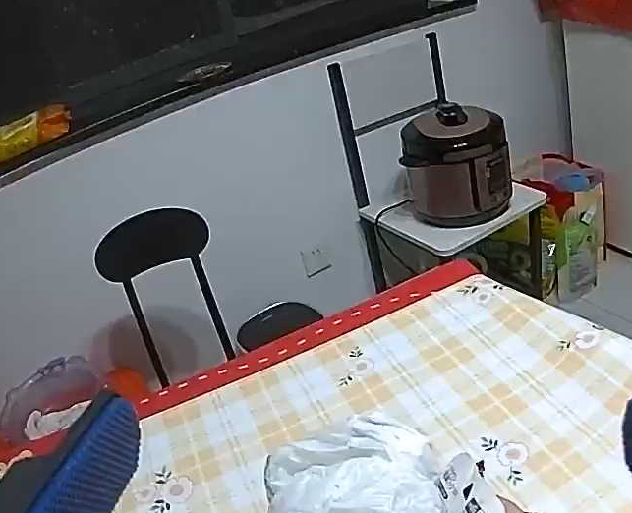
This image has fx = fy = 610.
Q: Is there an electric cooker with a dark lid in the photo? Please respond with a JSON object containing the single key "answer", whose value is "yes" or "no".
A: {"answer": "yes"}
Q: Which object has the greater depth, point [342, 512] or point [75, 241]?
A: point [75, 241]
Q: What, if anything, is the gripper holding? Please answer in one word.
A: Nothing
Q: Point [157, 136] — depth? Say it as you would aloud.
A: one hundred forty centimetres
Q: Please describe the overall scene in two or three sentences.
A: The photo shows an indoor room with a table covered by a yellow and white checked cloth with flowers and a red border, on which a crumpled white plastic bag rests. Beyond the table, a black-framed chair stands near a white wall beneath a dark window, and an electric cooker sits on a small white surface to the right. Bags and colourful packages are gathered on the floor near the cooker, and a blue textured gripper finger is visible at the lower left.
Q: How far does the camera sit from point [210, 216]? Say it as you would aloud.
A: one hundred fifty-five centimetres
